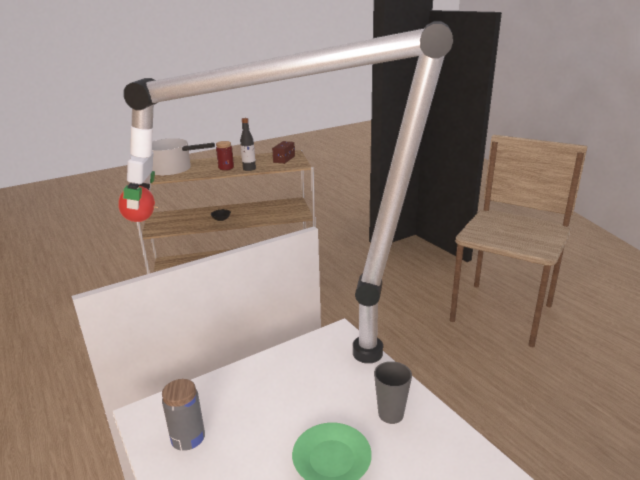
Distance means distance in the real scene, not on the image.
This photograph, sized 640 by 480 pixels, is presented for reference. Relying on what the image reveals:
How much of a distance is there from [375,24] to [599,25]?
1597mm

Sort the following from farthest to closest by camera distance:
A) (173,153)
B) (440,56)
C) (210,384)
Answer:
(173,153), (210,384), (440,56)

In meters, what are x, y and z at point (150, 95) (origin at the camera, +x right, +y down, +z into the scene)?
(-0.348, -0.297, 1.044)

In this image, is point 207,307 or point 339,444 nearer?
point 339,444

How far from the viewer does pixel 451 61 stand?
276.4cm

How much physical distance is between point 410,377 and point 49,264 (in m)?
2.88

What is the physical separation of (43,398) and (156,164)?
43.25 inches

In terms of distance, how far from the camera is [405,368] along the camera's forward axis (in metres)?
1.04

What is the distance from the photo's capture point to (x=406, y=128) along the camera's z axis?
0.96 metres

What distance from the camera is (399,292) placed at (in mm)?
2791

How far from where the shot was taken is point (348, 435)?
3.306ft

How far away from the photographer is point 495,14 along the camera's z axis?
245.6 cm

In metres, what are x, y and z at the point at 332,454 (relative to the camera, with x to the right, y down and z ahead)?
(0.024, 0.413, 0.977)

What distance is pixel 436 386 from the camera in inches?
84.00

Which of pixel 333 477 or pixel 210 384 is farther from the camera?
pixel 210 384

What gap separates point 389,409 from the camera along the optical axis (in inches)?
40.29

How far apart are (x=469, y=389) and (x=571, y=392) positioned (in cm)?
41.0
